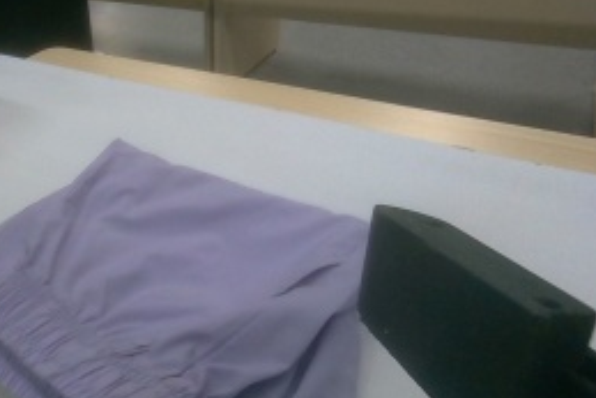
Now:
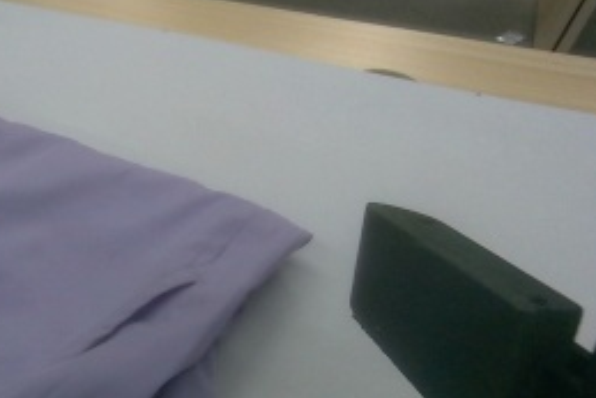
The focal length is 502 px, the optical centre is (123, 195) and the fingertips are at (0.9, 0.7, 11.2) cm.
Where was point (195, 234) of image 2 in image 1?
[333, 238]
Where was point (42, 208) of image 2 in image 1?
[213, 219]
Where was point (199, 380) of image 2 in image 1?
[348, 322]
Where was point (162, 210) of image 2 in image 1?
[304, 223]
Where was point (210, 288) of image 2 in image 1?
[351, 268]
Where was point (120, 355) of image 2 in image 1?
[299, 300]
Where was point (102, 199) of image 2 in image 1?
[257, 215]
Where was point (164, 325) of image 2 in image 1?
[324, 286]
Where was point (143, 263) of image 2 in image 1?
[295, 257]
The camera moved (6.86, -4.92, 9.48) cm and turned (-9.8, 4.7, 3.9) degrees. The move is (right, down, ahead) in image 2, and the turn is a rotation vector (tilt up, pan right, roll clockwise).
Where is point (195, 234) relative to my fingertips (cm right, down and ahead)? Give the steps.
Match in image 1: (333, 238)
Lens distortion: small
Without the rotation = (333, 238) rotated by (9.8, -4.7, -3.9) degrees = (286, 139)
Shift in y = 139 - 234 = -95 px
Pixels from centre = 139 - 195 = -56 px
Depth = (focal length × move down - pixels from centre × move ahead) / shift = (502 × (-4.92) - (-56) × 9.48) / (-95) = (-2469.84 - (-530.88)) / (-95) = -1938.96 / (-95) = 20.4 cm
Right of the camera = (x - centre x) × depth / focal length = (195 - 123) × 20.4 / 502 = 2.9 cm
Down from the camera = (y - centre y) × depth / focal length = (234 - 195) × 20.4 / 502 = 1.6 cm
From the fingertips = (right, down, depth) - fingertips = (2.9, 1.6, 20.4) - (0.9, 0.7, 11.2) = (2.0, 0.9, 9.2) cm
Would the fingertips close on that exact spot? no
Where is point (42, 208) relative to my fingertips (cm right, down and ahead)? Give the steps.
Match in image 1: (213, 219)
Lens distortion: small
Without the rotation = (213, 219) rotated by (9.8, -4.7, -3.9) degrees = (170, 128)
Shift in x = 170 - 42 = 128 px
Pixels from centre = 170 - 123 = 47 px
Depth = (focal length × move right - pixels from centre × move ahead) / shift = (502 × 6.86 - 47 × 9.48) / 128 = (3443.72 - 445.56) / 128 = 2998.16 / 128 = 23.4 cm
Right of the camera = (x - centre x) × depth / focal length = (42 - 123) × 23.4 / 502 = -3.8 cm
Down from the camera = (y - centre y) × depth / focal length = (208 - 195) × 23.4 / 502 = 0.6 cm
From the fingertips = (right, down, depth) - fingertips = (-3.8, 0.6, 23.4) - (0.9, 0.7, 11.2) = (-4.7, -0.1, 12.2) cm
Would the fingertips close on that exact spot? no
